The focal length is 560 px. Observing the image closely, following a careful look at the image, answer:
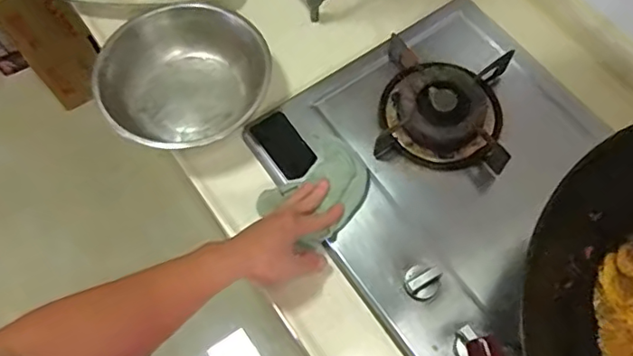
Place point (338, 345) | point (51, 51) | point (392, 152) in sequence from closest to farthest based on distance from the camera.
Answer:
point (338, 345), point (392, 152), point (51, 51)

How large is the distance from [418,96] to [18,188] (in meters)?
1.645

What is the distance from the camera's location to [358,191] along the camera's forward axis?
0.712 m

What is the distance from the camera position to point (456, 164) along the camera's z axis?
28.96 inches

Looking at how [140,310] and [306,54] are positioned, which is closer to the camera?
[140,310]

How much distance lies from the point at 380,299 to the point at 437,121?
9.37 inches

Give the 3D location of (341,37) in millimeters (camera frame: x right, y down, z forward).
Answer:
(37, -217, 863)

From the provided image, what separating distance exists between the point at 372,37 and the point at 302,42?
10.9 cm

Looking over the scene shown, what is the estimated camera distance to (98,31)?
0.936m

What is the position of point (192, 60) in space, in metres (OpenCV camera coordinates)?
(-0.184, -0.173, 0.817)

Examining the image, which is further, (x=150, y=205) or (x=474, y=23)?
(x=150, y=205)

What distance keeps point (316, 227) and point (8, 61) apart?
1.468 meters

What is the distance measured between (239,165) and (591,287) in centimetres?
44.8

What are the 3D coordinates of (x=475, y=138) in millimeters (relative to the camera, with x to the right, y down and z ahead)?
(205, -52, 731)

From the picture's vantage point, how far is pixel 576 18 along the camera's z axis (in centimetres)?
79.5

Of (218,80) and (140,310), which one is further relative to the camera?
(218,80)

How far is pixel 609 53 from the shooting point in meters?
0.790

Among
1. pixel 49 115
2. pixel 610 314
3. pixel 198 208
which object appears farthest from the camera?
pixel 198 208

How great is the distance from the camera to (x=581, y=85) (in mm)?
831

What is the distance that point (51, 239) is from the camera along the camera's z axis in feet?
6.491

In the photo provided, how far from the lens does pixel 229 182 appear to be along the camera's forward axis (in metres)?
0.758

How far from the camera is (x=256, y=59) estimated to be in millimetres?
800

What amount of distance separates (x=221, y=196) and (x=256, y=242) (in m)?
0.163
